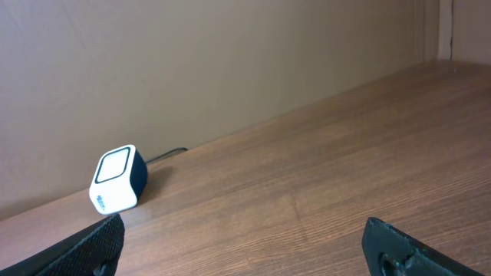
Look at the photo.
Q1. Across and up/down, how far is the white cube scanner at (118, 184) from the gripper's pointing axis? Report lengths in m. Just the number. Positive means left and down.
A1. [+0.238, +0.204]

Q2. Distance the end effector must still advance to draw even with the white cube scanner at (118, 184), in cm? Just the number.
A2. 31.5

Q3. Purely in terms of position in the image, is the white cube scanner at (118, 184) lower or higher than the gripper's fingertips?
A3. higher

